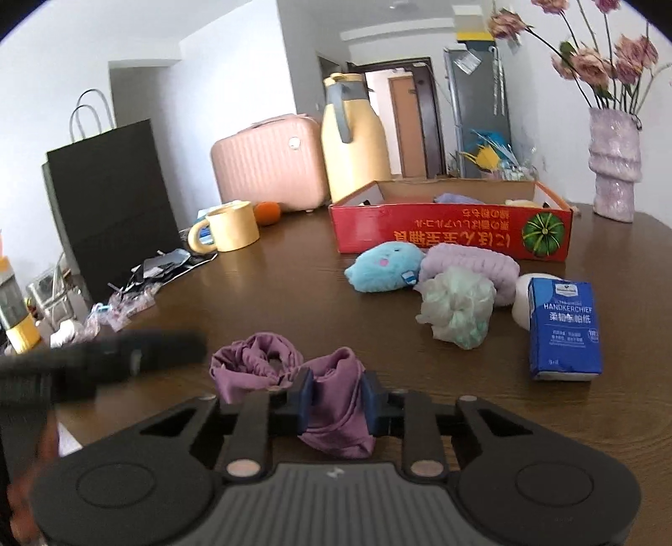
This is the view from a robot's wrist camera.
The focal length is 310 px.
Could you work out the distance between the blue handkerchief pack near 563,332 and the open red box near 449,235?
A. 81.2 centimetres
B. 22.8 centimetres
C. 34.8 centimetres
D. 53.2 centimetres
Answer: B
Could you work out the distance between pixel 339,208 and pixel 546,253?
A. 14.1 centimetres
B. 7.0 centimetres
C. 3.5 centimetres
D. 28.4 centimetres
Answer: D
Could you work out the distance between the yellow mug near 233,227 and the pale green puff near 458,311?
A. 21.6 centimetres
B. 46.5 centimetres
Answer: B
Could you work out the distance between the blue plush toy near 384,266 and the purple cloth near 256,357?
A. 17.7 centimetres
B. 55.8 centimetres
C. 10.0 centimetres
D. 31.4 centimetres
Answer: A
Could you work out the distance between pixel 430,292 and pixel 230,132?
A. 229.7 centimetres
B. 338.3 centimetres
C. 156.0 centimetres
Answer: B
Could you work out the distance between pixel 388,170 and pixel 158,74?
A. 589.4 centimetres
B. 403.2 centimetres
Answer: B
